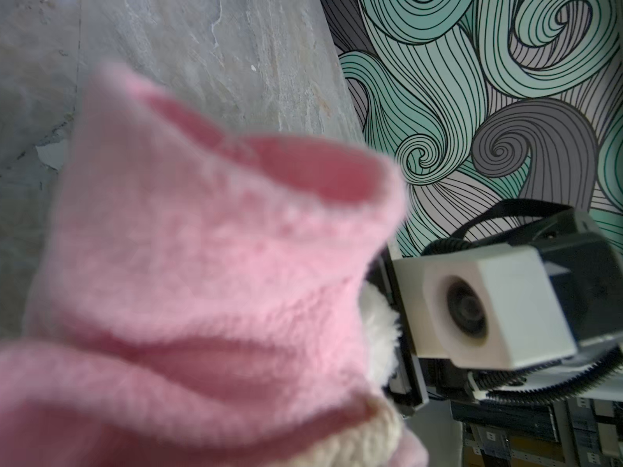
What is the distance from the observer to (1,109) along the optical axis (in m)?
0.130

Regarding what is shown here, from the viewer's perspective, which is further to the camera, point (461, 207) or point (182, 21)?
point (461, 207)

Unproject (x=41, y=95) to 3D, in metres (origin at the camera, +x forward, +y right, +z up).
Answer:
(0.147, -0.168, 0.081)

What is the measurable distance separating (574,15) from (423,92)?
225 mm

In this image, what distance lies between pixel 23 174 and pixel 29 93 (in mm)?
49

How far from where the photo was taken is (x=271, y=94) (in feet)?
1.145

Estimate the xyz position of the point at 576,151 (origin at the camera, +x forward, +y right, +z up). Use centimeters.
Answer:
(55.4, 48.7, 14.3)

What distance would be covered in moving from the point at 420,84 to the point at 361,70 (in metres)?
0.133

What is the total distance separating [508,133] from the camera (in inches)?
22.94

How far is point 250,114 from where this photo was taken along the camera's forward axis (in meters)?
0.306

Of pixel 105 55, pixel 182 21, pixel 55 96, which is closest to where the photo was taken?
pixel 55 96

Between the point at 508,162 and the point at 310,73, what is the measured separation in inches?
17.68

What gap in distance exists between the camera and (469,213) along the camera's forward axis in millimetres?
667

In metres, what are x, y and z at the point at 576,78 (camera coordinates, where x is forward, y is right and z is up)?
(0.518, 0.452, 0.251)

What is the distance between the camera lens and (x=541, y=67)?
52.9 cm

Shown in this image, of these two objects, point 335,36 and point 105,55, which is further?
point 335,36

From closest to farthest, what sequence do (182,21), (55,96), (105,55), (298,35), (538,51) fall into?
(55,96) → (105,55) → (182,21) → (298,35) → (538,51)

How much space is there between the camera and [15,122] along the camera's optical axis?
0.134m

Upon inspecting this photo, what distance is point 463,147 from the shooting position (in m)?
0.621

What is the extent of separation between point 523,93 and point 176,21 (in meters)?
0.611

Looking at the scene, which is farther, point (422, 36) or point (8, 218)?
point (422, 36)

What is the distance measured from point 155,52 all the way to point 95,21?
4.4 centimetres

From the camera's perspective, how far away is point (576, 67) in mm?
513
